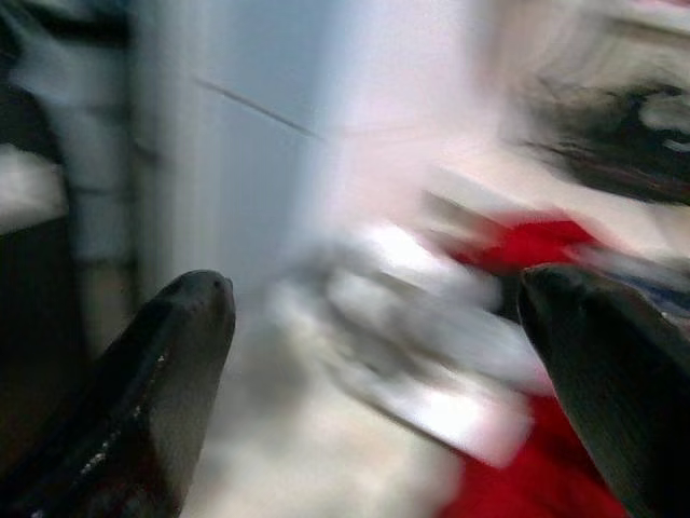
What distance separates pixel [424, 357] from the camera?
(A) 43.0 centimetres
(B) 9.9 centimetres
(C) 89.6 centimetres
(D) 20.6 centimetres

(D) 20.6 centimetres

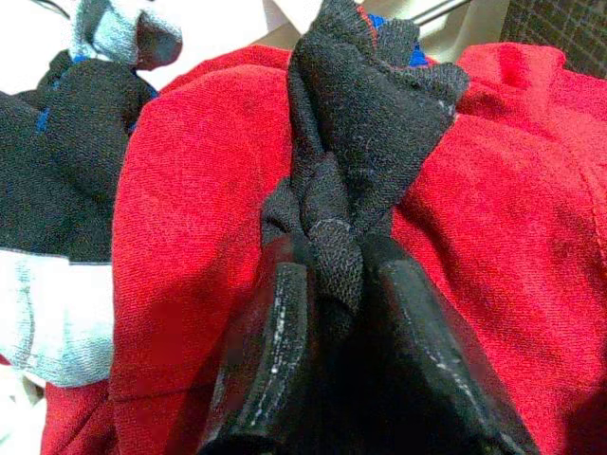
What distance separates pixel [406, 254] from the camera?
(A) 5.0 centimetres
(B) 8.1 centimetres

(B) 8.1 centimetres

